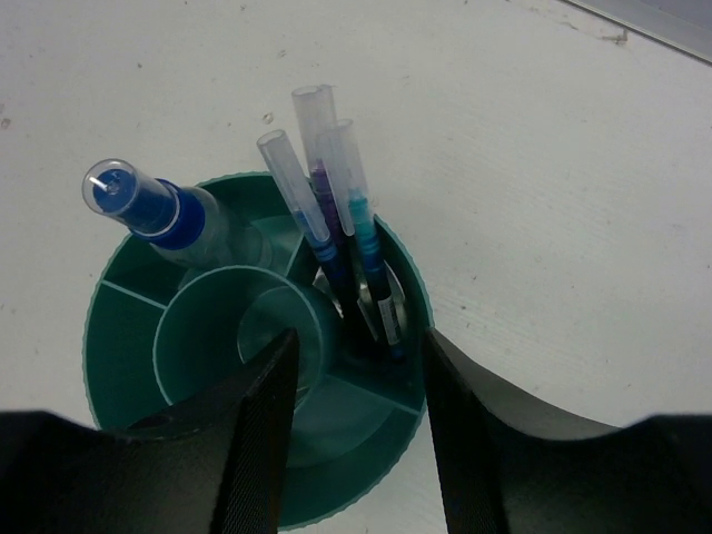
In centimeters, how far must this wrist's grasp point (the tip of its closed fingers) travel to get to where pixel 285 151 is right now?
6.6

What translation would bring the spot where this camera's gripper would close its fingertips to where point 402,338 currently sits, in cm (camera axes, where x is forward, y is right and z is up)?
(5.7, 1.9, -1.3)

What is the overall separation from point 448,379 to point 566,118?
0.248 metres

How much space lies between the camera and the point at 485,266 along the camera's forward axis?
0.909 feet

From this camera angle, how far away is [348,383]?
0.178 meters

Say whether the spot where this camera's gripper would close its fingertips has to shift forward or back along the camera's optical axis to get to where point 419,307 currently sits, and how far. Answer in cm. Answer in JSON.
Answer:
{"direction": "forward", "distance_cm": 4.0}

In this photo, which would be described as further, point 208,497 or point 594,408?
point 594,408

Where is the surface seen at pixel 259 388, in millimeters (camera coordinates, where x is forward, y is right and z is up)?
(94, -22, -25)

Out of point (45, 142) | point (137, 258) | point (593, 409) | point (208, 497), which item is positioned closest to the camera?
point (208, 497)

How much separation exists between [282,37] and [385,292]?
206 mm

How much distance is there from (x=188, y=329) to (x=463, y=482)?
0.128 meters

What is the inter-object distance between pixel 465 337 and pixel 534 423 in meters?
0.203

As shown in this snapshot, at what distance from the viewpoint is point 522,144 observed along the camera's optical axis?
284 millimetres

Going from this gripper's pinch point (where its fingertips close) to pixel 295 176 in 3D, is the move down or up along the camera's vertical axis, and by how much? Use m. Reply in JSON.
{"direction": "up", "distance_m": 0.053}

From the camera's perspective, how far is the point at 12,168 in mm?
289

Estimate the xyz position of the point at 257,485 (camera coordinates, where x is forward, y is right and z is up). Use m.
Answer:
(0.092, -0.023, -0.045)

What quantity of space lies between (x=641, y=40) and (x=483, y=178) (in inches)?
5.68

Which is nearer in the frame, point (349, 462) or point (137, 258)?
point (137, 258)

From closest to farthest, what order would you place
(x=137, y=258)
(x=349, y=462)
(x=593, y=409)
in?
(x=137, y=258) → (x=349, y=462) → (x=593, y=409)

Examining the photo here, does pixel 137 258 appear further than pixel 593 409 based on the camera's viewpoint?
No

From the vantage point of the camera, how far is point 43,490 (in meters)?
0.036

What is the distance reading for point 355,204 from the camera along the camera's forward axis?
172 millimetres

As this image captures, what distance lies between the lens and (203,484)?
0.061 metres

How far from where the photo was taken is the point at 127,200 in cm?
12.3

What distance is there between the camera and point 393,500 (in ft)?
0.867

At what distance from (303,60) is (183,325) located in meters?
0.206

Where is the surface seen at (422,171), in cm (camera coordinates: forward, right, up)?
(28.4, 3.7, 6.6)
